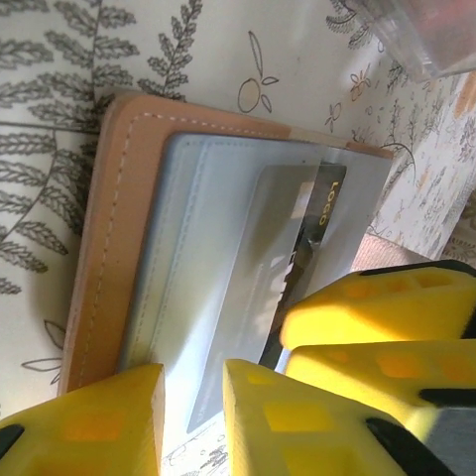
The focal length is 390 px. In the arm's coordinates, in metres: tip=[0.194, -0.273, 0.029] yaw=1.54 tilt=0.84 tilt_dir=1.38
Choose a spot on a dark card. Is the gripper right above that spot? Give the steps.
Dark card: at (317, 212)
Spot straight below the gripper: (172, 363)
Offset right in the picture ≈ 0.068 m
Offset up in the picture ≈ 0.017 m
Picture right, in the arm's axes = (cos(yaw), sin(yaw)) = (cos(1.54), sin(1.54)) = (0.031, 1.000)
Picture up, in the arm's axes = (-sin(yaw), cos(yaw)) = (-1.000, 0.031)
Move = offset right × picture right + offset up × picture up = 0.068 × (0.031, 1.000) + 0.017 × (-1.000, 0.031) = (-0.015, 0.069) m
Target = tip + move = (0.194, -0.273) + (-0.015, 0.069) = (0.179, -0.204) m
Distance to move = √((-0.015)² + 0.069²) = 0.071 m
Lined up (within 0.02 m)? 0.071 ≥ 0.02, so no
